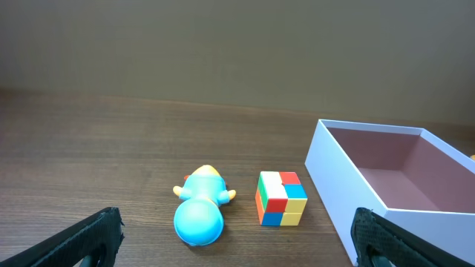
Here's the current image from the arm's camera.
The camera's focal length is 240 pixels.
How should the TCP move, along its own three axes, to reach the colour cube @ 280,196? 5.0 cm right, 11.7 cm down, 15.1 cm forward
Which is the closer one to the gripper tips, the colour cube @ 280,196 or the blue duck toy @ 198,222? blue duck toy
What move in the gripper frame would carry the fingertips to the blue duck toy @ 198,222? 4.0 cm left, 11.8 cm down, 11.1 cm forward
